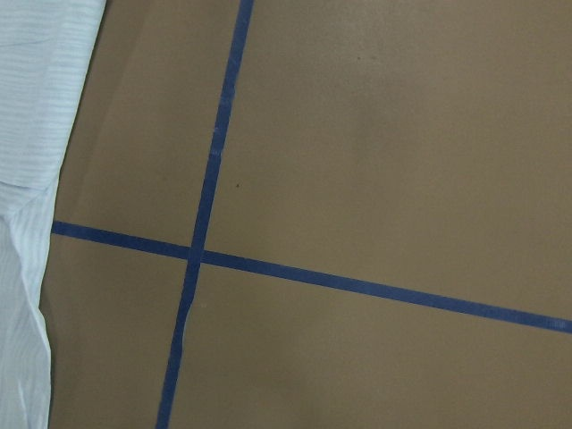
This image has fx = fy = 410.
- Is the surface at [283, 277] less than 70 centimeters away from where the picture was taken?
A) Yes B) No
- A) Yes
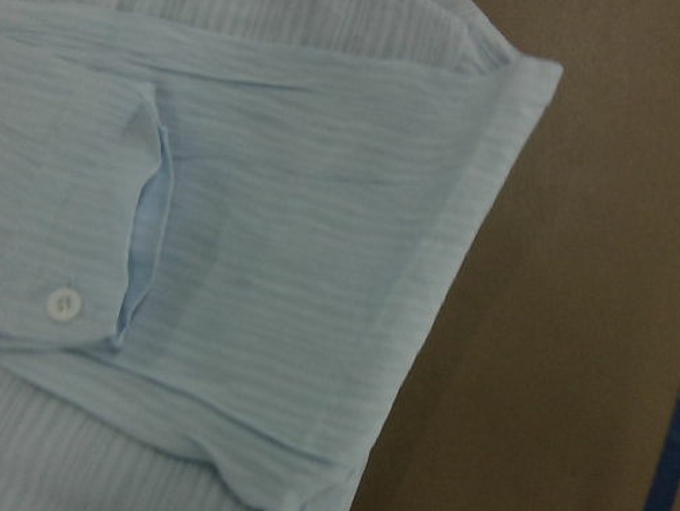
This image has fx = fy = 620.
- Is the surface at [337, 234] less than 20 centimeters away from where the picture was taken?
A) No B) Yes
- A) No
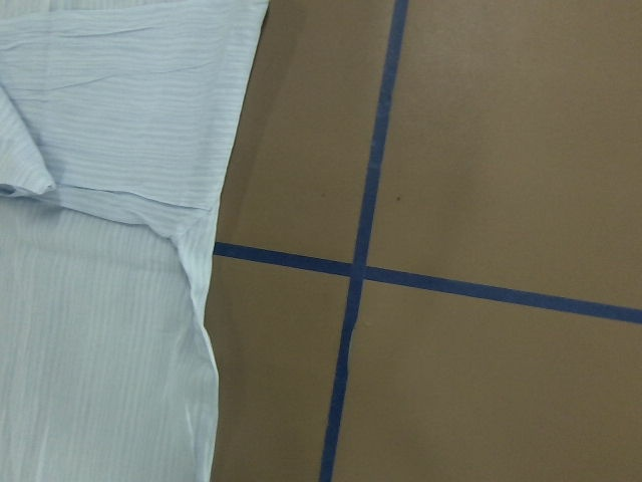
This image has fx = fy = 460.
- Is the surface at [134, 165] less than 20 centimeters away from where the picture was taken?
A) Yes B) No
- B) No
